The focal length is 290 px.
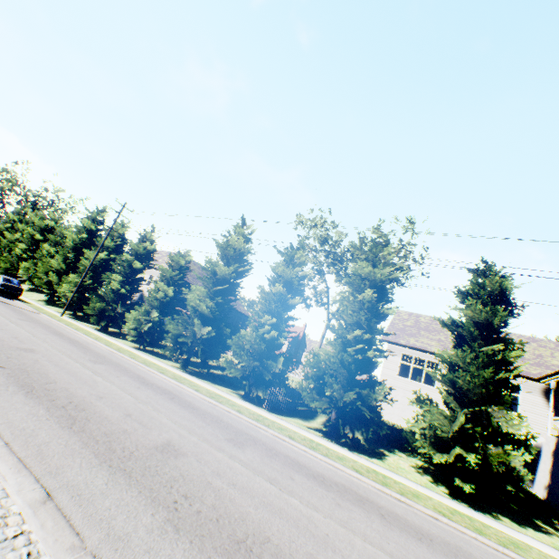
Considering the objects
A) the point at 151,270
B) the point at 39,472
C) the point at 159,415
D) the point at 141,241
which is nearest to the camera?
the point at 39,472

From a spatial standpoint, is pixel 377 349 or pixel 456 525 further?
pixel 377 349

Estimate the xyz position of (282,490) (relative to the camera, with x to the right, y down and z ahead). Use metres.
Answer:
(0.08, 4.81, 6.62)

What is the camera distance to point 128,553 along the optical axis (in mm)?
3383

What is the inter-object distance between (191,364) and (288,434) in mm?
14433

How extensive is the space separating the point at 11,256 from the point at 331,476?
5045 centimetres

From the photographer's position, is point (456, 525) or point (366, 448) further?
point (366, 448)

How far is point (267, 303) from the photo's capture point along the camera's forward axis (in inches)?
714

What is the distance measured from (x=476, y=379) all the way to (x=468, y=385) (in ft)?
1.33

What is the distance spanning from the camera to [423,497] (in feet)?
32.8

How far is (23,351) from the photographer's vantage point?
10.3m

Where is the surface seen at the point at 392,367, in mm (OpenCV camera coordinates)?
(9268, 7274, 23836)

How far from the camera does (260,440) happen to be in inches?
393

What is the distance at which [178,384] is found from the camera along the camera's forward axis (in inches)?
564

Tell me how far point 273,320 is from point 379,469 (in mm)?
9133

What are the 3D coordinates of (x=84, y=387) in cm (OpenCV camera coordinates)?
(-586, 326, 874)

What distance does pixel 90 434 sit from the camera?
5915 millimetres

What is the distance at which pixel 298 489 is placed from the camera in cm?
701

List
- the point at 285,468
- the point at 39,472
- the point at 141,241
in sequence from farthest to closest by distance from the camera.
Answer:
the point at 141,241 → the point at 285,468 → the point at 39,472

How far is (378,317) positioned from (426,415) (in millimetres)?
5356

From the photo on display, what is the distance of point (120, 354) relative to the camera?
16.9 metres

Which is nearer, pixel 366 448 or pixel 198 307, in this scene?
pixel 366 448

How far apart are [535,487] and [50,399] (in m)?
25.3
